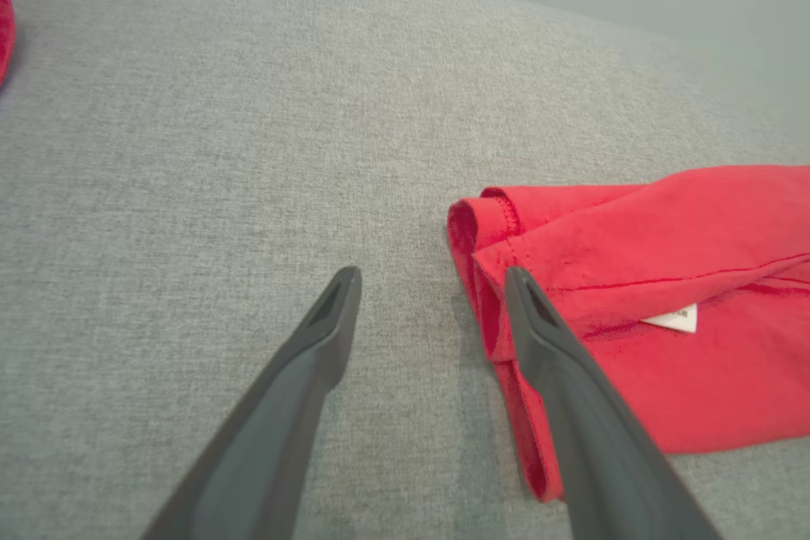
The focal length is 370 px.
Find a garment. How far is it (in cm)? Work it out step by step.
Pixel: (760, 242)
Edge pixels: (673, 175), (697, 451)
Span in the image = sqrt((697 - 673)^2 + (451 - 175)^2) = 277 px
Physical span: about 11.5 cm
Depth = focal length * physical span / span in the image = 370 * 11.5 / 277 = 15.4 cm
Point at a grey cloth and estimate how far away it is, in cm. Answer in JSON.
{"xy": [220, 147], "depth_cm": 15.0}
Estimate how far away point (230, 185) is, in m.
0.142
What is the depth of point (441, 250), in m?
0.146
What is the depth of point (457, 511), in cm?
10.8
